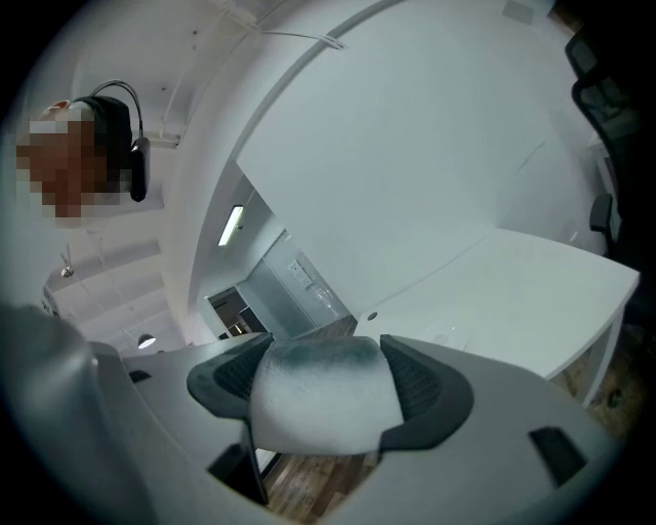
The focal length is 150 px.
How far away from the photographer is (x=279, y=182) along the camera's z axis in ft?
2.811

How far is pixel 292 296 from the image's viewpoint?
4.057 metres

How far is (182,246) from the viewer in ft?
5.645

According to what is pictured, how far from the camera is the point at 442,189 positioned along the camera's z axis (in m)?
0.536

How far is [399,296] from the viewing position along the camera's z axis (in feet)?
2.335

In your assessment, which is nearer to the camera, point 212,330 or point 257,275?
point 212,330

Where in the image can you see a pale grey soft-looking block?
(323, 395)

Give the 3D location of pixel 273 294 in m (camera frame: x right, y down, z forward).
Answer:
(-1.527, 1.007, 4.323)

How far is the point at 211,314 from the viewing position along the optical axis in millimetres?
3333

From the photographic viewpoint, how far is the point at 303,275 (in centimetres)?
367.9

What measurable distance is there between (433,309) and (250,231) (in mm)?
4033

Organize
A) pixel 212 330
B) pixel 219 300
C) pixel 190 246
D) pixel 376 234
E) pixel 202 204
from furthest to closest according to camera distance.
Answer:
pixel 219 300 → pixel 212 330 → pixel 190 246 → pixel 202 204 → pixel 376 234

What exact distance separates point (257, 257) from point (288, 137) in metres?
3.656

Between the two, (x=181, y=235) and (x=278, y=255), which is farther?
(x=278, y=255)

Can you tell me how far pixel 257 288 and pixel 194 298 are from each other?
2.104 m

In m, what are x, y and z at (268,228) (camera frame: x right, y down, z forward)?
(-1.373, -0.771, 3.526)

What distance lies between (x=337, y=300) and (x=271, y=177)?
3.122 meters

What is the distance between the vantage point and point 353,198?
71.4 centimetres
